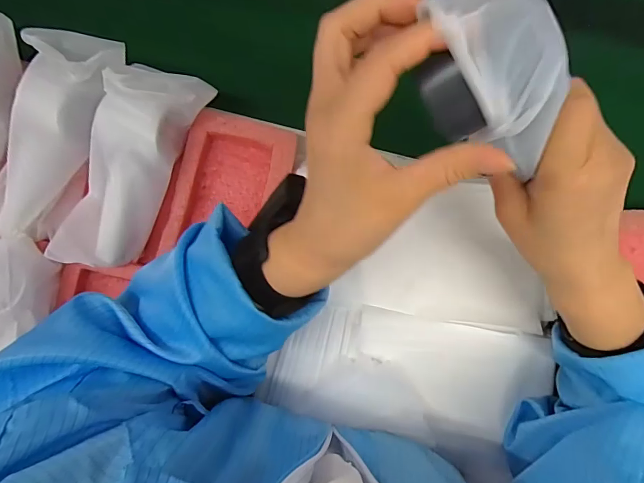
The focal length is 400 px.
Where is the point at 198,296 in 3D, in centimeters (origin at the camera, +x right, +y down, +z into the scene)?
(-8.6, 3.8, 28.0)

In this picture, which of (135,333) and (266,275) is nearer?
(266,275)

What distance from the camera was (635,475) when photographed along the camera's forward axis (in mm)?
219

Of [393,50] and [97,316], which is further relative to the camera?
[97,316]

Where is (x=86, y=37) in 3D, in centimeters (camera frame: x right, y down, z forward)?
(-20.6, -17.8, 35.2)

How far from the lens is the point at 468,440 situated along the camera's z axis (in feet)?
1.161

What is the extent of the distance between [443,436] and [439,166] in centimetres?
27.0

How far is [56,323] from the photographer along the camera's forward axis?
0.268 metres

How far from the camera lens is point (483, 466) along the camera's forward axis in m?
0.354

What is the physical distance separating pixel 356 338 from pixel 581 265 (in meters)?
0.190

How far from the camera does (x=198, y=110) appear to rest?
0.361 metres

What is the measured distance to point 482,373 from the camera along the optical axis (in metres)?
0.356

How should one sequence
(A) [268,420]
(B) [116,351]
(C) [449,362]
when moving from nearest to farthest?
(B) [116,351], (A) [268,420], (C) [449,362]

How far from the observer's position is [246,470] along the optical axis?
24.6cm

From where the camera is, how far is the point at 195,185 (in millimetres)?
384

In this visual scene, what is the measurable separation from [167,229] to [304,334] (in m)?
0.163

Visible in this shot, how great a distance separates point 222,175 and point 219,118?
0.178 ft

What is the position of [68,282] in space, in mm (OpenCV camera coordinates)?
(-235, 38, 375)

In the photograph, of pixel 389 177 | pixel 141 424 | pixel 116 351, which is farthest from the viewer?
pixel 116 351

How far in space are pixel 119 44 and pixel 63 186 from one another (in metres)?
0.134

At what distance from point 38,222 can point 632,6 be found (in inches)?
25.03

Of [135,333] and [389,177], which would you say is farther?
[135,333]

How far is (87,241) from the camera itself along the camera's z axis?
1.149 feet
